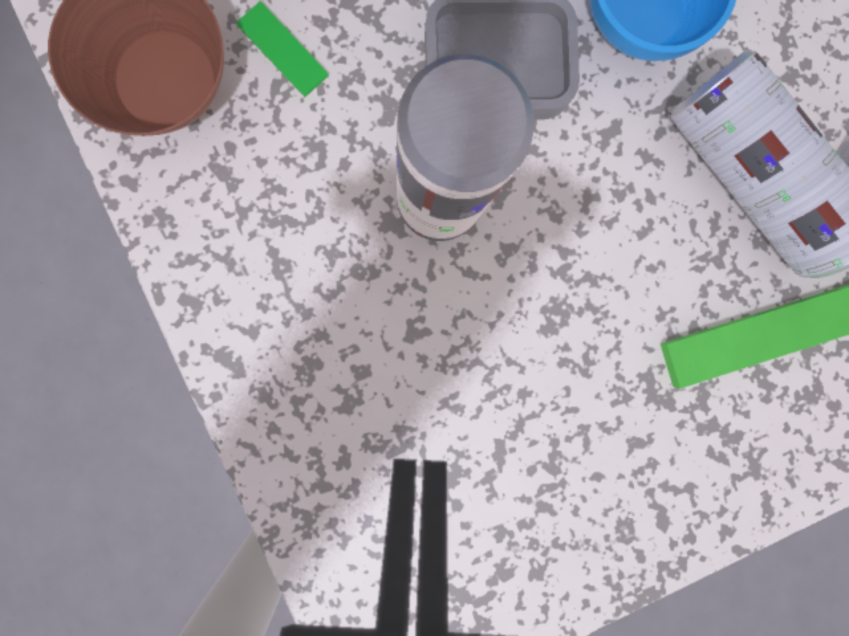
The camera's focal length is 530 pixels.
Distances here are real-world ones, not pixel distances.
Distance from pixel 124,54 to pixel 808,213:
410 millimetres
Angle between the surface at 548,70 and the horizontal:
0°
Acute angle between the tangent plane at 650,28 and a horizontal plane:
0°
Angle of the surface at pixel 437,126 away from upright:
90°
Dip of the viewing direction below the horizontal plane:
87°
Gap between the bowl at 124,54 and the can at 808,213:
262 millimetres
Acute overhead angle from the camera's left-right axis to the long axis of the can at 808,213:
50°
